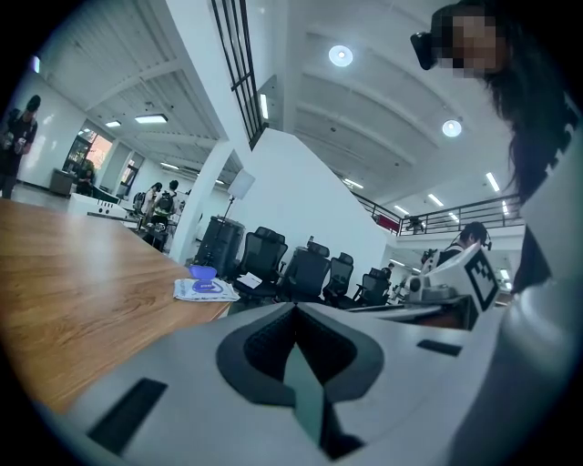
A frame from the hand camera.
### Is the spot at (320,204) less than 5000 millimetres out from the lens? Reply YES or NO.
YES.

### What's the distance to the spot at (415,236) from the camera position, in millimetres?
Approx. 3819 millimetres.

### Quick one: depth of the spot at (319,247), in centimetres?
Approx. 207.9 centimetres.

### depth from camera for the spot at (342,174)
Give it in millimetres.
Approx. 6589 millimetres.

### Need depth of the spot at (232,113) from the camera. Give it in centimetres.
Approx. 170.5 centimetres.

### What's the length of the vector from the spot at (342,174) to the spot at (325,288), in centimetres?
Approx. 636.6 centimetres.

